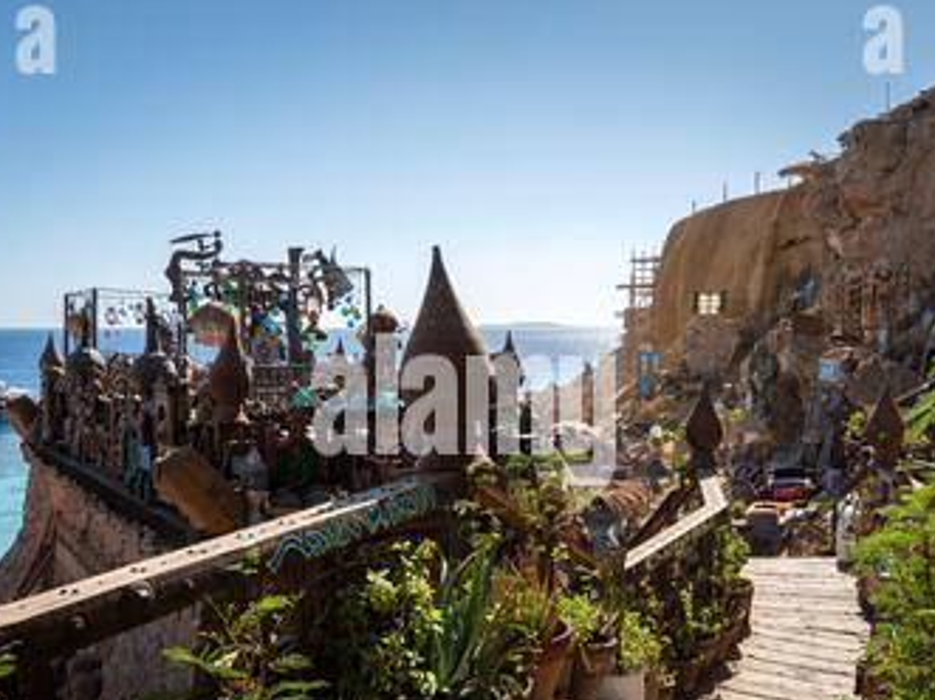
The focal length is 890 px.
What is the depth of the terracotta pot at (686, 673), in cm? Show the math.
Endpoints: (688, 659), (687, 692)
True span: about 25.8 cm
Span in pixels = sqrt((688 - 687)^2 + (692 - 659)^2) = 33 px
Distance = focal length * true span / span in pixels = 890 * 25.8 / 33 = 695.8 cm
